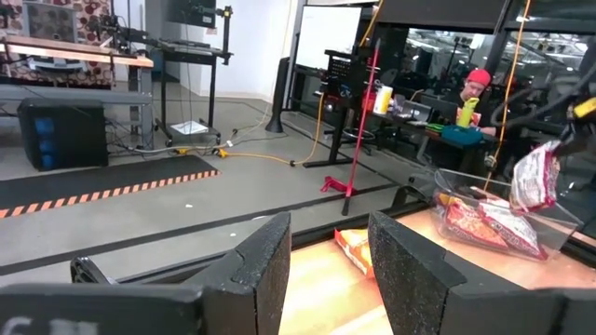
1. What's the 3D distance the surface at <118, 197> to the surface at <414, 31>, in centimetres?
Around 325.3 cm
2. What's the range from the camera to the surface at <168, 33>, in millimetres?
Around 2801 mm
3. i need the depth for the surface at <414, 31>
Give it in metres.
Around 3.273 m
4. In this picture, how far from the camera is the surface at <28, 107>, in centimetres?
Around 193.3 cm
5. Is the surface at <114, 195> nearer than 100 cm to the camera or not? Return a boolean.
False
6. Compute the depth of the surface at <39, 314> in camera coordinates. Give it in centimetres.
Around 3.6 cm
